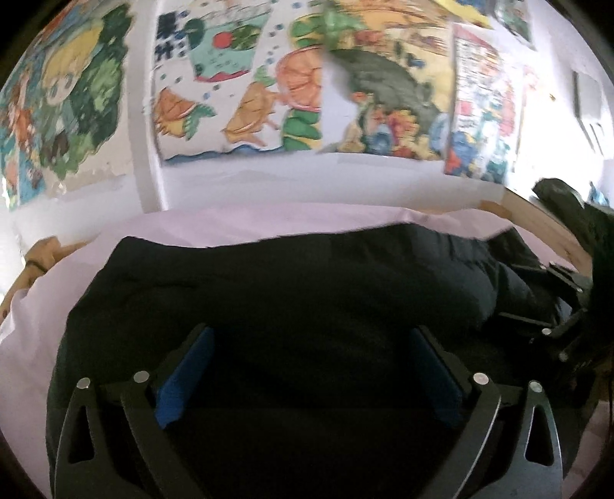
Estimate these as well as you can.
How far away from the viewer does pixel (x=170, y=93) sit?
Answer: ~23 centimeters.
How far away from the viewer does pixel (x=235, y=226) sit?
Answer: ~28 centimeters.
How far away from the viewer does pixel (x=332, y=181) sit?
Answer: ~38 centimeters.
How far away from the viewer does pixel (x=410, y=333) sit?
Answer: ~10 centimeters.
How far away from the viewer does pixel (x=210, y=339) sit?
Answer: ~9 centimeters.
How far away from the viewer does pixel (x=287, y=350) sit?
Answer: ~9 centimeters.
